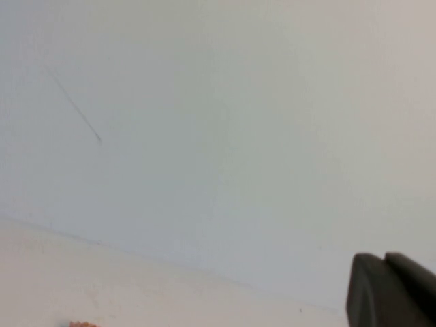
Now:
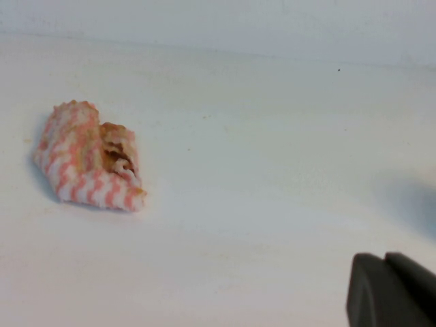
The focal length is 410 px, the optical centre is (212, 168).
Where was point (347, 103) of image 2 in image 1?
out of view
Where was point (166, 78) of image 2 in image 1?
[163, 299]
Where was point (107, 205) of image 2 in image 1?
out of view
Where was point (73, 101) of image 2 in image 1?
[86, 323]
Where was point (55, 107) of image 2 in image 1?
[71, 323]
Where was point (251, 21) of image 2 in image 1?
[239, 260]
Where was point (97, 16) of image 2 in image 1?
[124, 234]
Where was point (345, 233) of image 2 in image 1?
out of view
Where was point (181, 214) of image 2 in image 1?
out of view
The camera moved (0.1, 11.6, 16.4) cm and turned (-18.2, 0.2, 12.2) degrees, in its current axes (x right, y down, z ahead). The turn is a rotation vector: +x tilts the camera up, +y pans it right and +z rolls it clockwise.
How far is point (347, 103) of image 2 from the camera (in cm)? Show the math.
In image 1: out of view, so can't triangulate
Estimated depth ≈ 51.1 cm
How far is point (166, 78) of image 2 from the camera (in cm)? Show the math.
In image 1: (163, 299)
Lens distortion: small
Without the rotation = (163, 299) rotated by (18.2, -0.2, -12.2) degrees = (178, 173)
Parallax in y = 173 − 78 = 95 px
Pixels from centre = 173 − 168 = 5 px
Depth = (focal length × move down − pixels from centre × move ahead) ÷ parallax = (410 × 11.6 − 5 × 16.4) ÷ 95 = (4756 − 82) ÷ 95 = 4674 ÷ 95 = 49.2 cm
